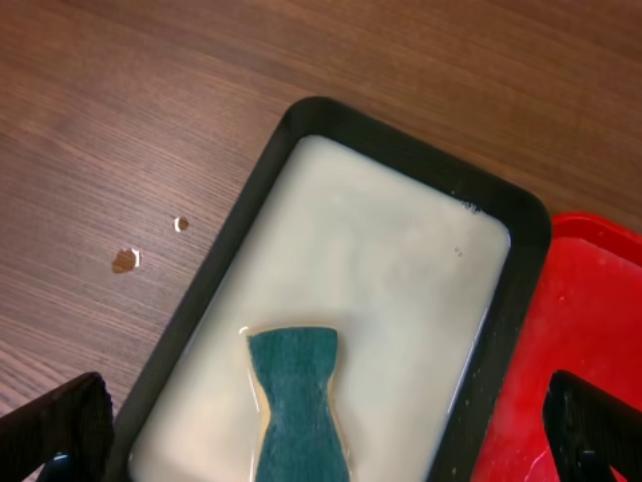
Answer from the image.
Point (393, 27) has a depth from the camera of 352 mm.
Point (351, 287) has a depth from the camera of 294 mm.
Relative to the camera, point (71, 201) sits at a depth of 299 mm.
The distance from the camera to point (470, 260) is 303 mm.
